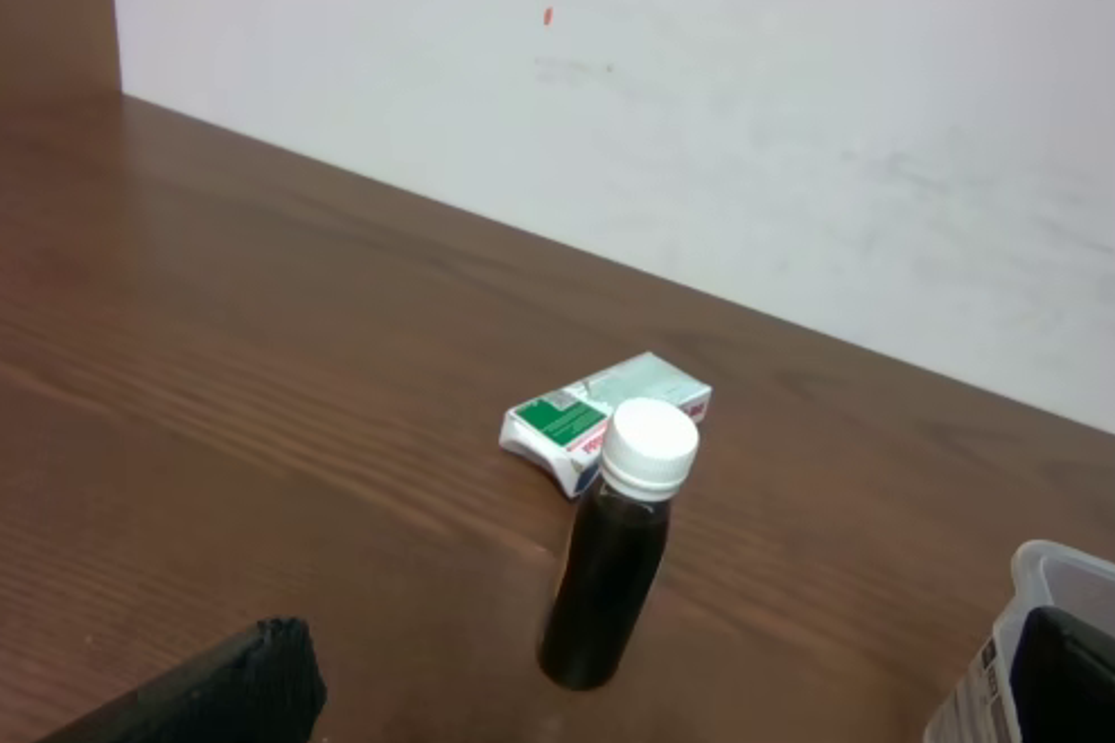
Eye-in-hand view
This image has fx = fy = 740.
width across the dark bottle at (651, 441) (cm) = 3.0
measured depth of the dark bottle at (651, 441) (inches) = 9.1
